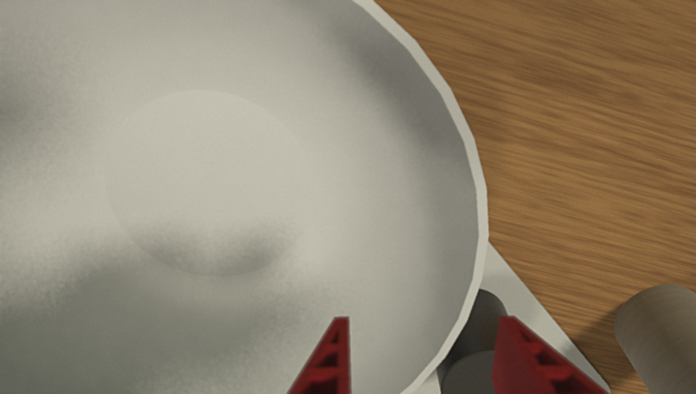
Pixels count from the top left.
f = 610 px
**Question:** How far does the camera sit from the bowl at x=227, y=197?
**Answer:** 23.3 cm

**Question:** How far does the camera sit from the cylinder at x=473, y=350?
**Answer:** 22.4 cm

**Question:** How far does the camera sit from the point at x=610, y=128?
**Answer:** 22.9 cm

**Question:** How far does the camera sit from the point at x=655, y=29?
**Answer:** 21.3 cm

**Question:** How far does the camera sit from the point at x=496, y=10?
**Answer:** 20.9 cm

**Question:** How far does the camera sit from the point at x=249, y=155?
**Answer:** 22.5 cm

